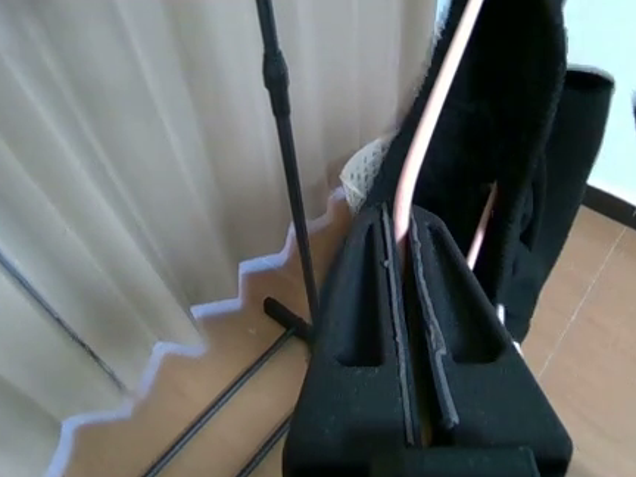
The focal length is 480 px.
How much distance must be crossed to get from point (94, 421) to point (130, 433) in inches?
3.50

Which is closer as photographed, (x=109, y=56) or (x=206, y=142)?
(x=109, y=56)

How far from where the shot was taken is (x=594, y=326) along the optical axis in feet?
4.09

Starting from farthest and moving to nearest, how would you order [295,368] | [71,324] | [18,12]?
[295,368] → [71,324] → [18,12]

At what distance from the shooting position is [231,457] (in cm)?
112.2

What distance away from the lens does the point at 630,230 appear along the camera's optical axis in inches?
57.24

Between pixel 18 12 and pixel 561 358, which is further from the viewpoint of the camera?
pixel 561 358

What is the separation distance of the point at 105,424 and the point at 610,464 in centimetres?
119.7

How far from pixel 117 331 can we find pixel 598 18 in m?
1.43

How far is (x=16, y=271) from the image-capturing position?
85.2 centimetres

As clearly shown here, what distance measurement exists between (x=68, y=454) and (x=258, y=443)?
44.4cm

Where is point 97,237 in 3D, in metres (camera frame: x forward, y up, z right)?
(0.936, 0.001, -0.409)

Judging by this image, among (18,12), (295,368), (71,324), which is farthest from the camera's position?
(295,368)

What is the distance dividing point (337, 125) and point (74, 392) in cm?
90.9

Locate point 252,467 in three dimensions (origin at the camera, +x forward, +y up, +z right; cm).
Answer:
(109.3, -51.9, -14.5)

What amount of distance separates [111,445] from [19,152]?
0.75 meters

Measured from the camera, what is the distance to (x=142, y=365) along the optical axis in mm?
1219

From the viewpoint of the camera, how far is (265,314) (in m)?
1.38

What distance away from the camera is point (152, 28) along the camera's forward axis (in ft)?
2.68

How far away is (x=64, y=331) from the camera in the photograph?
98.6 centimetres

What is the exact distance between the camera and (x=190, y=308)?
1.26 meters

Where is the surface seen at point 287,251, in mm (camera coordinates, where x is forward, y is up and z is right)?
(1464, -37, -86)
